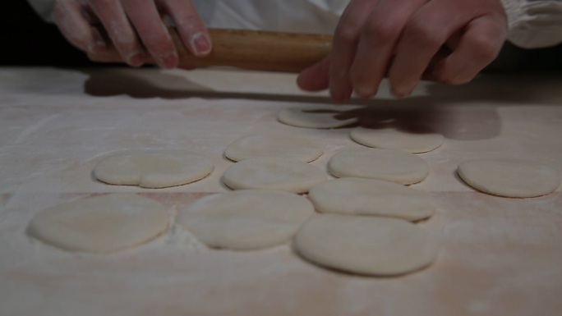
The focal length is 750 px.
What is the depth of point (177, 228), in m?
0.461
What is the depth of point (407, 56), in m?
0.568
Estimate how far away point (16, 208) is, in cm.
48.4
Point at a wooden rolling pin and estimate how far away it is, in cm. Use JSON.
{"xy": [249, 50], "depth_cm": 71.6}
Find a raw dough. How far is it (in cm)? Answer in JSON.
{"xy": [366, 244], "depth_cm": 43.6}
